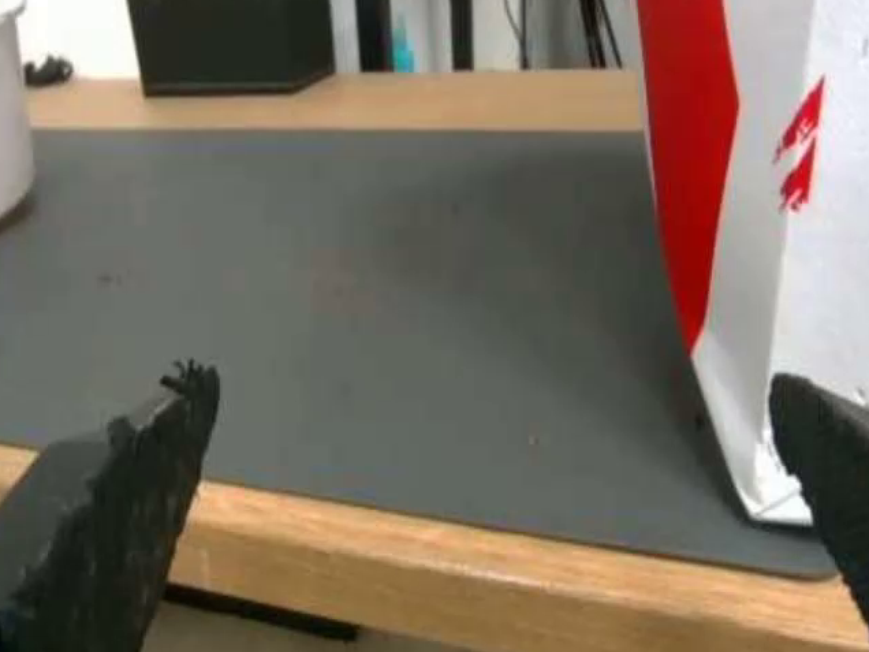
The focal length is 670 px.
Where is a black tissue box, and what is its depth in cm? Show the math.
Location: (238, 32)
Endpoints: (135, 42), (331, 26)
Size in the image = sqrt((331 - 135)^2 + (42 - 26)^2) = 197 px
Actual size: about 23.0 cm
Depth = focal length * actual size / size in the image = 670 * 23.0 / 197 = 78.2 cm
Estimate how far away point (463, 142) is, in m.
0.554
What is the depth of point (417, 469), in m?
0.245
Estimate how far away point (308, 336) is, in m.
0.322
